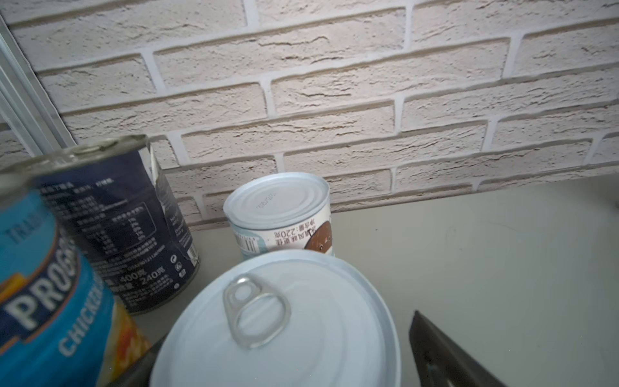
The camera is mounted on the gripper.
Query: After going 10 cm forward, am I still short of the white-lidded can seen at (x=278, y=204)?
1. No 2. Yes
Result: 1. No
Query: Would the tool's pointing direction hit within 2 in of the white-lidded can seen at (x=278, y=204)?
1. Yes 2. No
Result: 1. Yes
